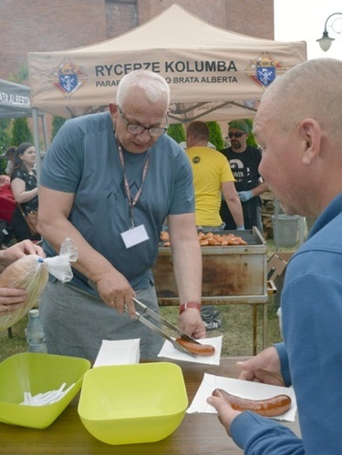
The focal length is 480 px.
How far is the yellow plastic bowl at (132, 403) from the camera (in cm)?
157.7
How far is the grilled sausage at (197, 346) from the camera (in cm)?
185.5
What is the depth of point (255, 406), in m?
1.43
